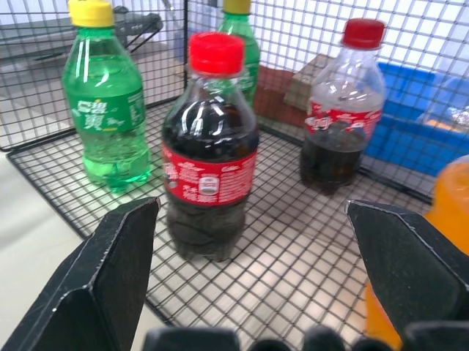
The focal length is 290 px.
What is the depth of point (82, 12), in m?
0.214
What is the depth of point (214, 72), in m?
0.166
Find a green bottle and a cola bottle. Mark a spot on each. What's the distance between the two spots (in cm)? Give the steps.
Green bottle: at (101, 80), depth ≈ 23.8 cm
Cola bottle: at (210, 131), depth ≈ 17.8 cm
Offset in the image plane ≈ 10.7 cm
Depth offset = 23.8 − 17.8 = 6.0 cm
Distance = √(offset in the image plane² + depth offset²) = √(10.7² + 6.0²) = 12.3 cm
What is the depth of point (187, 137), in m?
0.181
